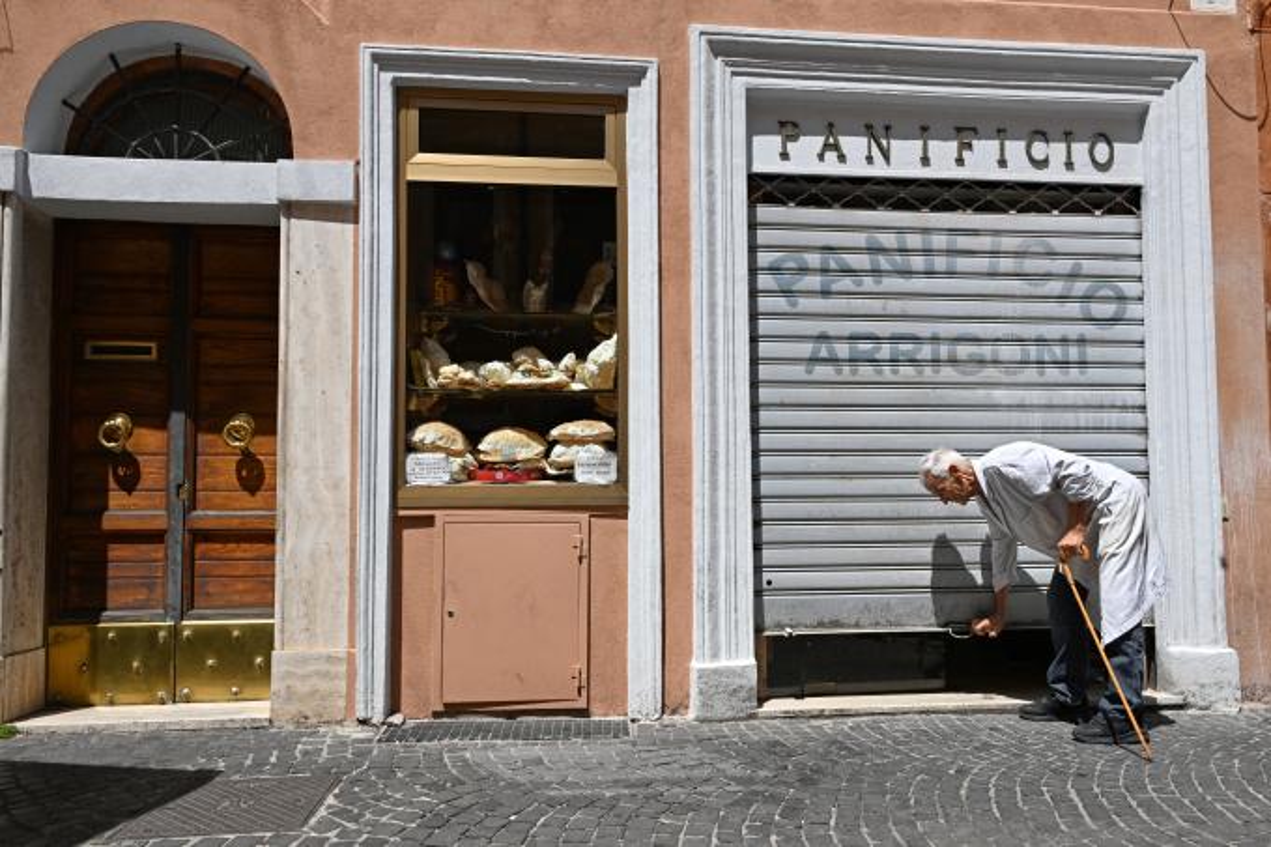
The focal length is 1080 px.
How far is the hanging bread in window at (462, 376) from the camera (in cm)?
619.9
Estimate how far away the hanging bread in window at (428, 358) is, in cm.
621.5
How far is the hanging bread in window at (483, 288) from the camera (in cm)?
640.2
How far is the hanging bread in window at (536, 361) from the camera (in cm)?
637.1
